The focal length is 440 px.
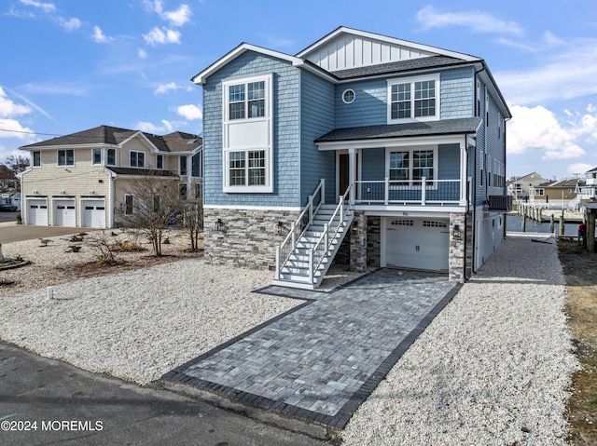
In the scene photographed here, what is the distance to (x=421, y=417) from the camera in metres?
5.64

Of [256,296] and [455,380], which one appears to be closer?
[455,380]

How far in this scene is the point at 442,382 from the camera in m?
6.66

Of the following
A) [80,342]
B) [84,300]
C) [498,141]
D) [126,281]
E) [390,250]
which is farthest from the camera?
[498,141]

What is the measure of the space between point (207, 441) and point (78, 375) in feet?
10.2

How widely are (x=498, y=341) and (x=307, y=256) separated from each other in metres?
6.83

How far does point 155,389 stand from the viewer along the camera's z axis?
21.6ft

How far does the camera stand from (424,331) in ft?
29.9

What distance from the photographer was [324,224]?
15.2 meters

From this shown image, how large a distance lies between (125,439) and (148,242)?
19.9 m

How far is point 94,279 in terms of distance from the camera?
47.0 ft

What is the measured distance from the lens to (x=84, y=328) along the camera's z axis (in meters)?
9.40

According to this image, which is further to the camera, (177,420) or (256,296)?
(256,296)

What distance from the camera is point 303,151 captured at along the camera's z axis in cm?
1526

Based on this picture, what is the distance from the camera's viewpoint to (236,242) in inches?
651

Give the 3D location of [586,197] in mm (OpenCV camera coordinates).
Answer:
(44304, -3877, 67000)

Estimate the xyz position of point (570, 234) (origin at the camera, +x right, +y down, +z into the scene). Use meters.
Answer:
(23.92, 0.98, 38.28)

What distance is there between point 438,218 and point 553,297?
15.3ft

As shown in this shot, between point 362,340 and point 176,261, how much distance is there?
455 inches

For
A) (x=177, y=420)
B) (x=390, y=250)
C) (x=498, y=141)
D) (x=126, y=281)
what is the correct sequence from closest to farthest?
(x=177, y=420)
(x=126, y=281)
(x=390, y=250)
(x=498, y=141)

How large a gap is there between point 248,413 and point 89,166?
31089 millimetres

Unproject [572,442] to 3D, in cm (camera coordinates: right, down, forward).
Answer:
(322, 259, 512)

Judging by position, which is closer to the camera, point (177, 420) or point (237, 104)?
point (177, 420)
